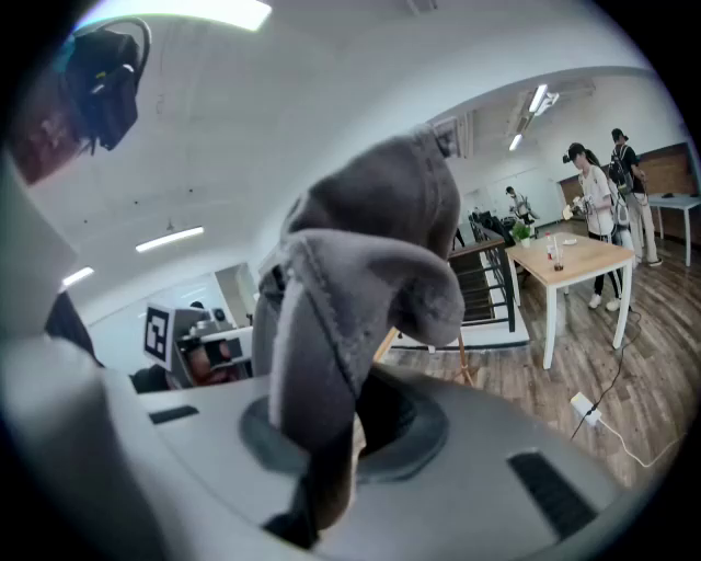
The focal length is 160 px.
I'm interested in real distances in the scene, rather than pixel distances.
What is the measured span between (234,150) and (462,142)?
222.27 inches

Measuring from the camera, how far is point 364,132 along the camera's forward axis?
1408 millimetres

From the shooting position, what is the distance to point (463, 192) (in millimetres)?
5141

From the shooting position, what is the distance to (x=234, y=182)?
256.4 cm

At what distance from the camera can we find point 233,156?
2.02 metres

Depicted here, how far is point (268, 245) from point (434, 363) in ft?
12.33

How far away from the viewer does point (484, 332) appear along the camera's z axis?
137.1cm

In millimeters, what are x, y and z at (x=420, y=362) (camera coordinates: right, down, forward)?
(755, 894, 1621)

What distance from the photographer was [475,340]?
1405 mm

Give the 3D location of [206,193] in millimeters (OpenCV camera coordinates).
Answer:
(-2828, -1705, 2397)

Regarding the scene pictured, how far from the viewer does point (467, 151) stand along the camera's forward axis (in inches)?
150.76

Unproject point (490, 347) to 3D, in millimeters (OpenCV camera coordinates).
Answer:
(1392, 676, 1296)

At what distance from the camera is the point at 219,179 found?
90.73 inches

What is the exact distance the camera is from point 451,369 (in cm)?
130.5
